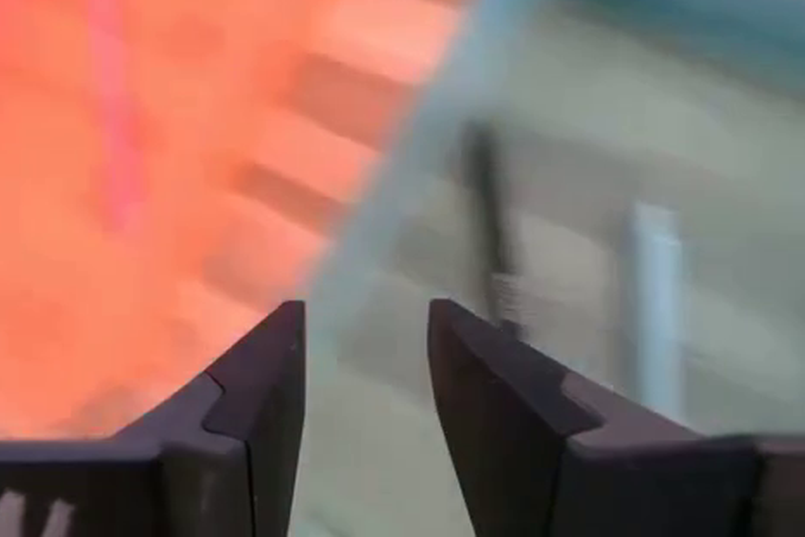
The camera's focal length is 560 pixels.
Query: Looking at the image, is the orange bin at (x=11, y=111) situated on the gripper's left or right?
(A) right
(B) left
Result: B
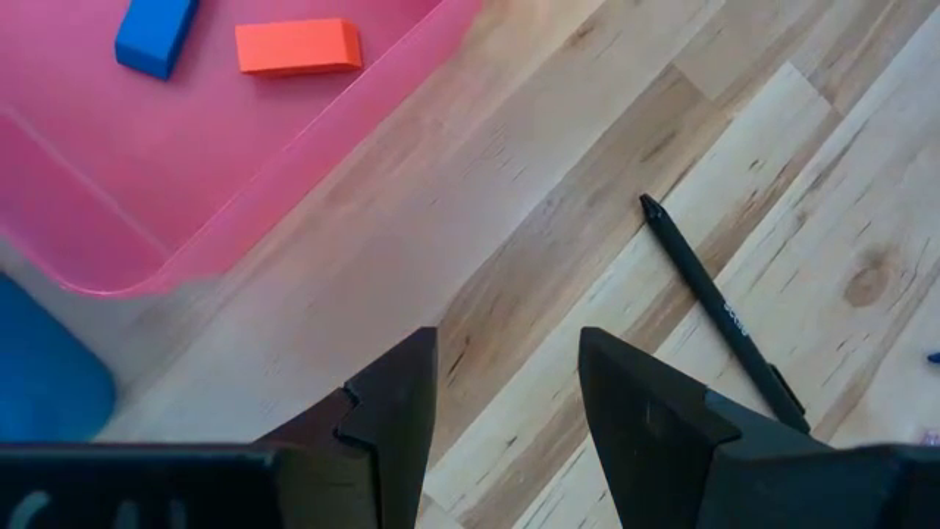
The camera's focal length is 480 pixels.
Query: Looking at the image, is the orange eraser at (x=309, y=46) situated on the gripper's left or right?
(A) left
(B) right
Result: A
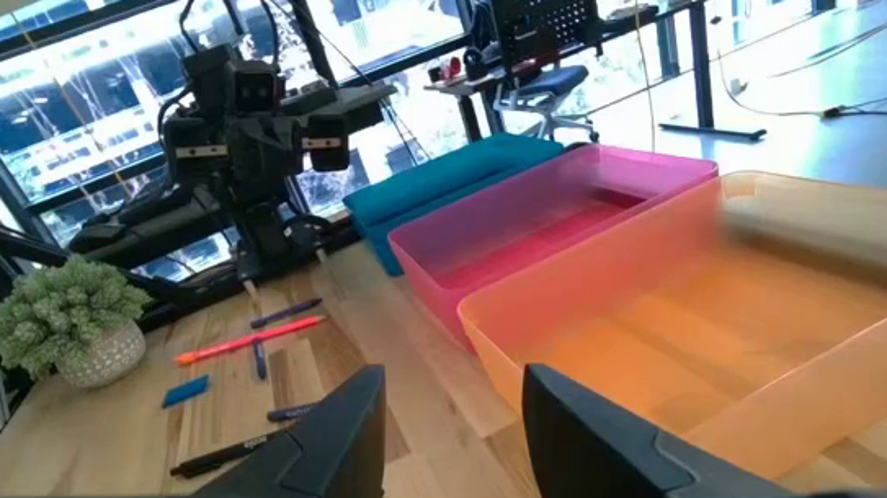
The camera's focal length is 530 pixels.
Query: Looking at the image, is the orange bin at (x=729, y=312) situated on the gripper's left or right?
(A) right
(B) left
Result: A
